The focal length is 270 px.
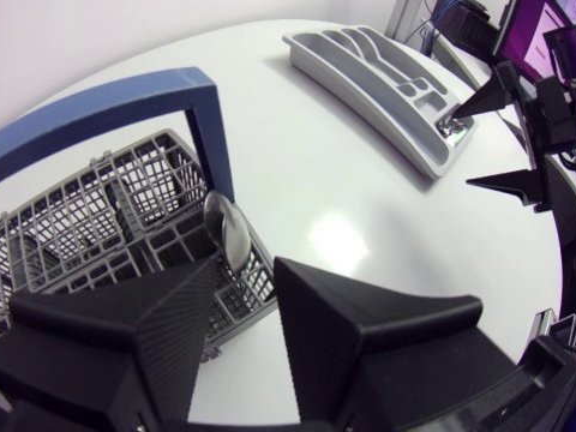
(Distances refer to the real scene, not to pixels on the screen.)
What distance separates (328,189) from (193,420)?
0.964 ft

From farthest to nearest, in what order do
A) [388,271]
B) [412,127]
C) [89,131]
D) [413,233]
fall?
[412,127], [413,233], [388,271], [89,131]

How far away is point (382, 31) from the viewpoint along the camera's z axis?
1052 mm

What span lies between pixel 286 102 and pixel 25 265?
1.295 ft

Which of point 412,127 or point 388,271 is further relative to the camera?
point 412,127

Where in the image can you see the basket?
(54,228)

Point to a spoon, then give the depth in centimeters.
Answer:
(223, 226), 12.0 centimeters

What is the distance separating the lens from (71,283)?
11.5 cm

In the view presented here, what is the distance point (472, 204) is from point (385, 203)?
0.187m

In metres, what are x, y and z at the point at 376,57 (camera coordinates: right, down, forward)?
(0.209, -0.342, 0.506)

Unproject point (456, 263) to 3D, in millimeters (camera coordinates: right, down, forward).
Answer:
(234, 68, 319)

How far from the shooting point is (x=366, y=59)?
1.712 feet

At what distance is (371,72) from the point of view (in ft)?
1.366

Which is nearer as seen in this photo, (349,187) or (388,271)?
(388,271)

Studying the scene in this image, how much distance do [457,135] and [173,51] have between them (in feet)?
1.951

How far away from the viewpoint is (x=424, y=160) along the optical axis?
13.66 inches

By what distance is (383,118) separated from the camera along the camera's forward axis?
14.38 inches

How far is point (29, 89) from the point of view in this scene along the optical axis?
0.928 feet

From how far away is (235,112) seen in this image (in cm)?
36.9
